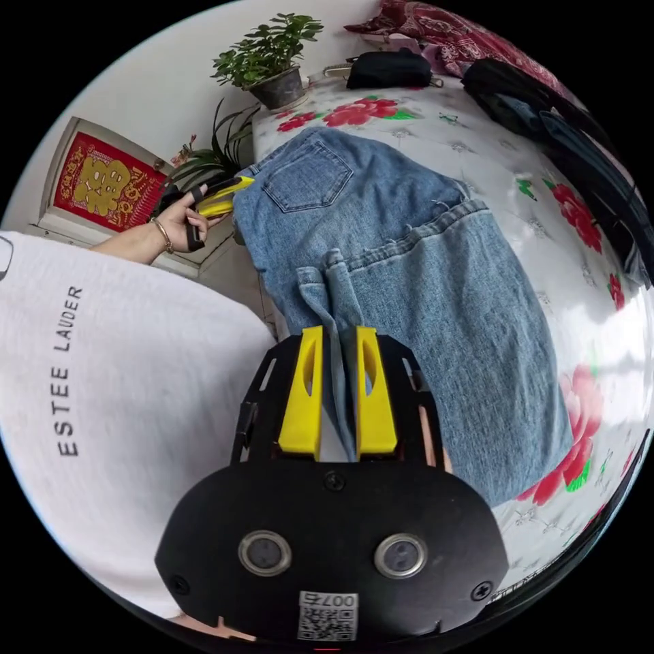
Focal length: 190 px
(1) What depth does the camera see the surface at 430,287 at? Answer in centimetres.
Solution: approximately 15.5 centimetres
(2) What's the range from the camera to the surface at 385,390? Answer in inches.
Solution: approximately 3.1 inches
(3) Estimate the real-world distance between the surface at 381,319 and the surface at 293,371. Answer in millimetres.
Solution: approximately 102 millimetres
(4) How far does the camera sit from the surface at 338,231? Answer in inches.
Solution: approximately 7.6 inches
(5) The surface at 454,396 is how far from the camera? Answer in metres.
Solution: approximately 0.131 metres
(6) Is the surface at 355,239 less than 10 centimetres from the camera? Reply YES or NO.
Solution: NO
